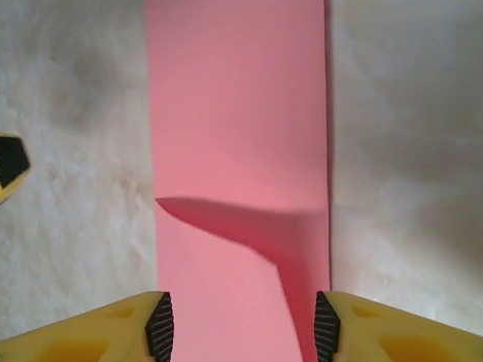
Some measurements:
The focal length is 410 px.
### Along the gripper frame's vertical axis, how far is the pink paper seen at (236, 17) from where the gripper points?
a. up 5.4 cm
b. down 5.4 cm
a

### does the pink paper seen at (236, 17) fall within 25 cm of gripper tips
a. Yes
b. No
a

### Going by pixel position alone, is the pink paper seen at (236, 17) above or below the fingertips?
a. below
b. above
b

